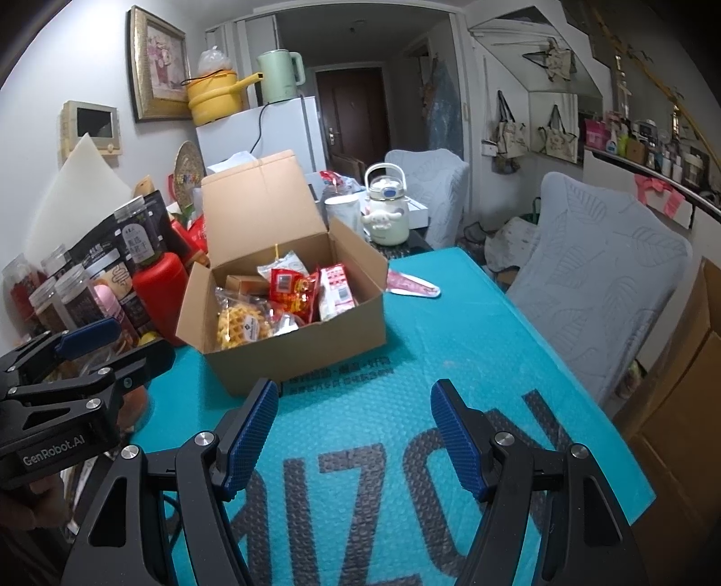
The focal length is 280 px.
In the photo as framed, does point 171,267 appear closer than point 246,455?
No

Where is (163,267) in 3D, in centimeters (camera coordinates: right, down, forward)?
(-30.5, -6.4, 36.6)

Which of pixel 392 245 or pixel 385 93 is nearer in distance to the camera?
pixel 392 245

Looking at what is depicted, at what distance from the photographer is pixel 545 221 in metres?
0.554

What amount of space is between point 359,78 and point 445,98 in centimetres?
202.6

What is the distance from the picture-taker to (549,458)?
0.215 ft

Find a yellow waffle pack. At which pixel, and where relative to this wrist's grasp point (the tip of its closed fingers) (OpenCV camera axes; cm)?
(237, 331), offset (-15.4, -0.4, 21.0)

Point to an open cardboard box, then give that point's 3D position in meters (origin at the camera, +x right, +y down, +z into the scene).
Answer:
(316, 356), at (-0.048, 0.062, 0.342)

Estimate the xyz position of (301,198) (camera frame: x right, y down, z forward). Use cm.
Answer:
(-10.6, -21.7, 51.6)

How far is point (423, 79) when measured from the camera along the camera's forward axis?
2179 millimetres

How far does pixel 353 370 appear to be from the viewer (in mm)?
353

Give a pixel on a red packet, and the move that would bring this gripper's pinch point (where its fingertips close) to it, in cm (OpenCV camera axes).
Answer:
[291, 289], offset (-10.1, -6.5, 30.1)

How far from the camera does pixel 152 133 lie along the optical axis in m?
0.621

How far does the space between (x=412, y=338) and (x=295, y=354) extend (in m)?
0.164

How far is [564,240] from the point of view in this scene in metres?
0.506

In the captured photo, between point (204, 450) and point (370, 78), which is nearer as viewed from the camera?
point (204, 450)

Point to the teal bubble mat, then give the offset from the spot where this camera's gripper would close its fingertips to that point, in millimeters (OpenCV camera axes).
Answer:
[383, 451], offset (29, 112, 129)

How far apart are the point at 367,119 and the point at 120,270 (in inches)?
151.36

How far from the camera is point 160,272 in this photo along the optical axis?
0.360 metres

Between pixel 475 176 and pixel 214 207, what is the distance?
1.867m

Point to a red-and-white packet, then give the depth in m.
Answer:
[336,289], 0.426 m

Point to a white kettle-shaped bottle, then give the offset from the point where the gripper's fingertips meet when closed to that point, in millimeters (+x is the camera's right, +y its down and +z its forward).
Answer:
(385, 208), offset (67, -253, 449)

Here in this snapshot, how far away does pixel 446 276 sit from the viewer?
1.584ft
